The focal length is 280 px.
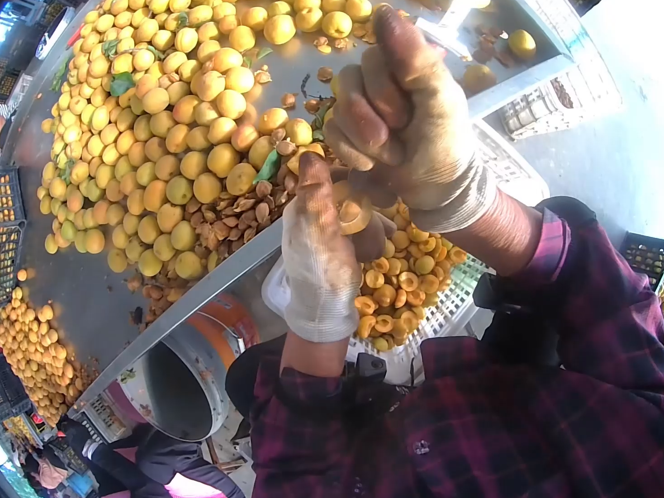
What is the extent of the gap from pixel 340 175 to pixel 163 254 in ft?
0.955

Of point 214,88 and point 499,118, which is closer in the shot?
point 214,88

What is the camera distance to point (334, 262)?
0.188 metres

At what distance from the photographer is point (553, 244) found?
6.15 inches

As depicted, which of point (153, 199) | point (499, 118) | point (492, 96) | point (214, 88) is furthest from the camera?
point (499, 118)

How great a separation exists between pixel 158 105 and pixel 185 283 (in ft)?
0.905

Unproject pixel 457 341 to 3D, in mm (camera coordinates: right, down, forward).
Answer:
(199, 148, 394)

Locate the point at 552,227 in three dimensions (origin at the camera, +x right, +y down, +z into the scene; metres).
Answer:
(0.162, -0.017, 0.157)

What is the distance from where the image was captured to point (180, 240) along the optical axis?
0.342m

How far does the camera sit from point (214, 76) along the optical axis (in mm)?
301

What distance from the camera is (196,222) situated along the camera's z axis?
1.129ft

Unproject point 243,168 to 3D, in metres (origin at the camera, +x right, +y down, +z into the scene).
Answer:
(-0.107, -0.095, 0.310)

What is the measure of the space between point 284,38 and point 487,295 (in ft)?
1.368

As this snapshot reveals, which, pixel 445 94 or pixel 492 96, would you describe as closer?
pixel 445 94

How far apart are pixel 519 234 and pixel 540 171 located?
76.1cm

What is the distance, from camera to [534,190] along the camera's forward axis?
0.445 metres

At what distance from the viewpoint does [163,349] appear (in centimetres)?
56.2

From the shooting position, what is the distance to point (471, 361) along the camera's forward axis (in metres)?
0.335

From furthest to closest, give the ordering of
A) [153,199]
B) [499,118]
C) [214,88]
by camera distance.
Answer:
[499,118]
[153,199]
[214,88]

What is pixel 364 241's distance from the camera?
216 mm

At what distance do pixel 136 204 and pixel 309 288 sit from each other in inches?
13.47

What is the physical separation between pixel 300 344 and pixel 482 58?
451 millimetres
